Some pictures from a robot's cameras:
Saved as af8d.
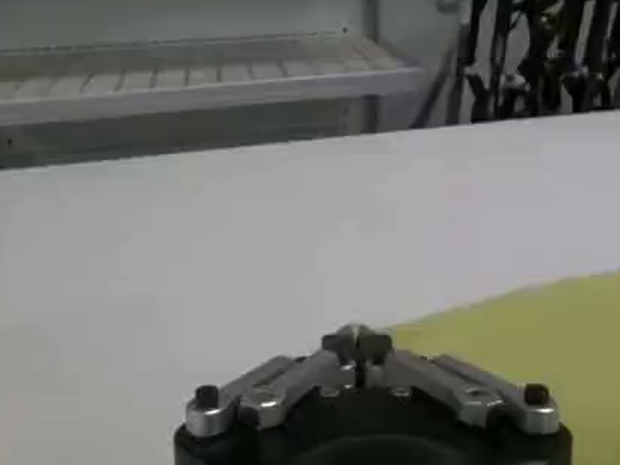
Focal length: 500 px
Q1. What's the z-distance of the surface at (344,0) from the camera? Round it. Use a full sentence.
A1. The camera is separated from the surface at (344,0) by 1.14 m.

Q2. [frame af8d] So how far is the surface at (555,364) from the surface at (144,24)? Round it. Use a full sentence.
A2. Going straight from the surface at (555,364) to the surface at (144,24) covers 1.11 m.

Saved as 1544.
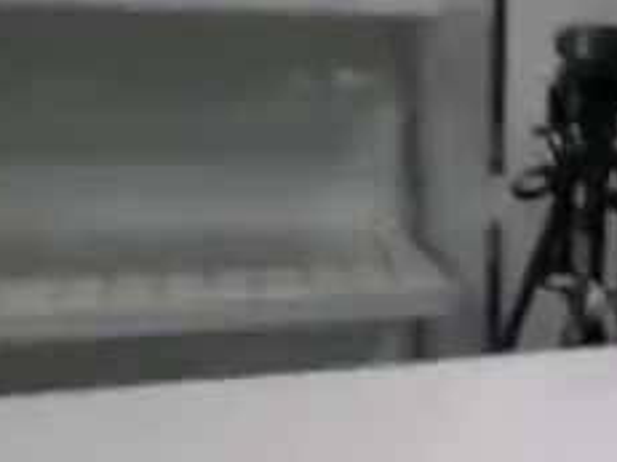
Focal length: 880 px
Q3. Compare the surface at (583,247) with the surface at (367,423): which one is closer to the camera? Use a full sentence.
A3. Checking the surface at (583,247) against the surface at (367,423), the one with less depth is the surface at (367,423).

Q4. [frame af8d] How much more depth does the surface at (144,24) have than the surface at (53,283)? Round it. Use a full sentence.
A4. From the camera, the surface at (144,24) is more distant than the surface at (53,283) by 0.81 m.

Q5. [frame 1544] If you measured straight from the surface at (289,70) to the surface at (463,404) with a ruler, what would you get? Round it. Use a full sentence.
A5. The segment joining the surface at (289,70) and the surface at (463,404) has a length of 0.91 m.

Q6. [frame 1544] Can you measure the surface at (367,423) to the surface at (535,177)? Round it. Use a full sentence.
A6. Measured point to point, the surface at (367,423) and the surface at (535,177) are 0.91 m apart.

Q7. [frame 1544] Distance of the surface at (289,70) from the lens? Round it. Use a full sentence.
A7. The range from the camera to the surface at (289,70) is 1.39 m.

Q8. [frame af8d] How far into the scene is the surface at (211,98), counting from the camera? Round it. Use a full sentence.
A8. Along the camera's viewing axis, the surface at (211,98) is 0.83 m out.

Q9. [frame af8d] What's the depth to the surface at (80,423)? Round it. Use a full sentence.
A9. The surface at (80,423) has a depth from the camera of 0.19 m.

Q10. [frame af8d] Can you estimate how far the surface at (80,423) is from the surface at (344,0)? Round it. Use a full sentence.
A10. distance from the surface at (344,0) to the surface at (80,423) is roughly 1.14 m

